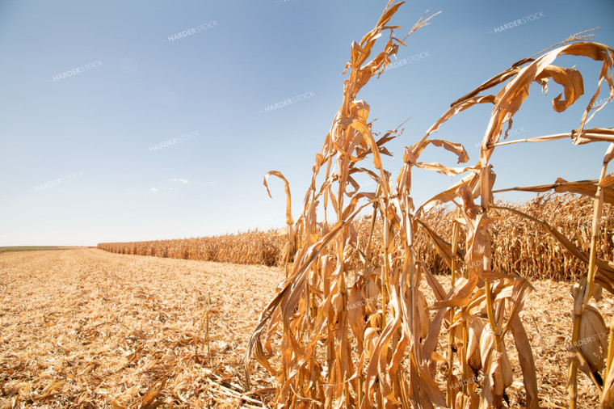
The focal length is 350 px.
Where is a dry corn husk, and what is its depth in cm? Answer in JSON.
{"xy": [593, 338], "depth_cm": 109.7}
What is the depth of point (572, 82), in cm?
118.1
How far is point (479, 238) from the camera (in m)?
1.210
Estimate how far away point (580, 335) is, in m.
1.130
